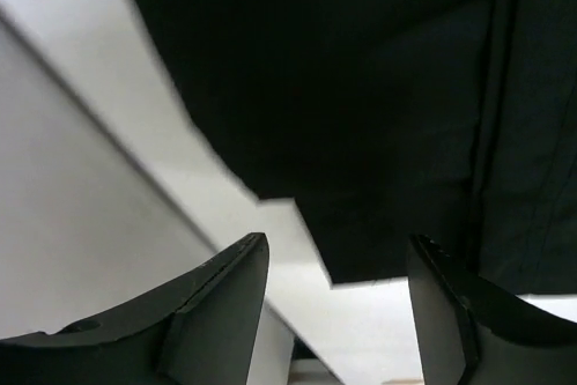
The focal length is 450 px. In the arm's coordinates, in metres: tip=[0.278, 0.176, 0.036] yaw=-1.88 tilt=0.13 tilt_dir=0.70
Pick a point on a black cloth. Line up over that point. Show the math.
Black cloth: pixel (325, 41)
Where the gripper would land: (339, 215)
Error right in the picture ≈ -0.003 m
Error up in the picture ≈ 0.064 m
Picture right, in the arm's axes = (cos(yaw), sin(yaw)) = (cos(-1.88), sin(-1.88)) = (-0.304, -0.953)
Picture up, in the arm's axes = (-sin(yaw), cos(yaw)) = (0.953, -0.304)
Move = error right × picture right + error up × picture up = -0.003 × (-0.304, -0.953) + 0.064 × (0.953, -0.304) = (0.062, -0.017) m
Target = tip + move = (0.278, 0.176) + (0.062, -0.017) = (0.340, 0.159) m
Length of the move = √(0.062² + (-0.017)²) = 0.064 m
Lined up to begin with (within 0.02 m)? 0.064 ≥ 0.02, so no
